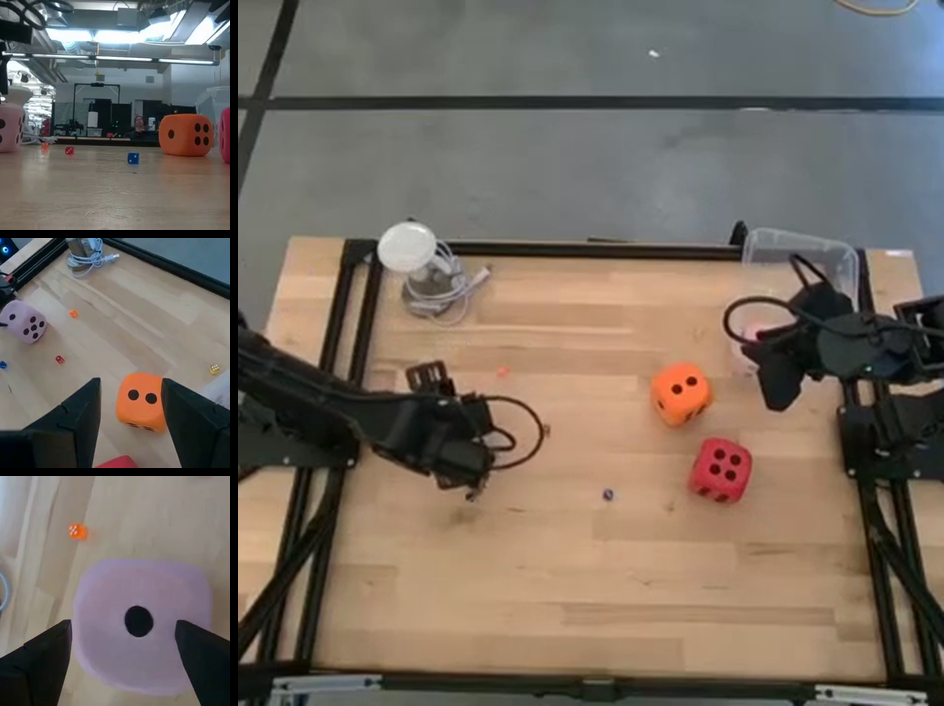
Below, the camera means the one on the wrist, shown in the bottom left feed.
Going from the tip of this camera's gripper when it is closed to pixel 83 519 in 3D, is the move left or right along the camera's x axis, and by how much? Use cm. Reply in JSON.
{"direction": "left", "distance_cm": 3.7}

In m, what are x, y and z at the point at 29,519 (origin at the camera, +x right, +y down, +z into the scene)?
(-0.103, -0.085, 0.242)

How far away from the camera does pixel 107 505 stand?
209 millimetres

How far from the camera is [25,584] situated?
9.73 inches

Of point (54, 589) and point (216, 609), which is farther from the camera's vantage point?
point (54, 589)

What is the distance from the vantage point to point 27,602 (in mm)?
248

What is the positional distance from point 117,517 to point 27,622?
0.16 m

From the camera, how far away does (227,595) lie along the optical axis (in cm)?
17.7

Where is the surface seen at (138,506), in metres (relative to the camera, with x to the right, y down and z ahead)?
(0.022, -0.080, 0.199)

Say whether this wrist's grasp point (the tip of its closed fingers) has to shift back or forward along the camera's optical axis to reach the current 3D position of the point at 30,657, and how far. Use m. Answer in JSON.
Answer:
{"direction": "back", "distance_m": 0.045}

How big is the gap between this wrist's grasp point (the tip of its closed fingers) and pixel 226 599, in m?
0.11

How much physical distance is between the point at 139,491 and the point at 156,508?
0.02m

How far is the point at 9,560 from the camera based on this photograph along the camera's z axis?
0.25 metres

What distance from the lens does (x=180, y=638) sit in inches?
4.08

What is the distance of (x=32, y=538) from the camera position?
0.791ft

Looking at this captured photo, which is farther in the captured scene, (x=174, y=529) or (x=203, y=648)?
(x=174, y=529)

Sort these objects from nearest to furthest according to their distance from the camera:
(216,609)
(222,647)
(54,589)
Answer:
1. (222,647)
2. (216,609)
3. (54,589)

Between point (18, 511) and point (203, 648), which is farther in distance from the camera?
point (18, 511)

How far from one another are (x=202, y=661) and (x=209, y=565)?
11.8 cm

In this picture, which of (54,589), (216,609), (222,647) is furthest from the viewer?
(54,589)

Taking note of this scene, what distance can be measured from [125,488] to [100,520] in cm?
3.8

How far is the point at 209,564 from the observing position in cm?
18.0

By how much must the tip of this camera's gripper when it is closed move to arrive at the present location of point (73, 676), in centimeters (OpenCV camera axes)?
(-5.1, 7.7, 12.0)

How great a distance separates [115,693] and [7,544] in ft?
0.72

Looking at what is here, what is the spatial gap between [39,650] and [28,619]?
196mm

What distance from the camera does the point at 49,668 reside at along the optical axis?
0.07 meters

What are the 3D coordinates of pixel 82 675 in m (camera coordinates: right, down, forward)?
(-0.036, 0.093, 0.224)
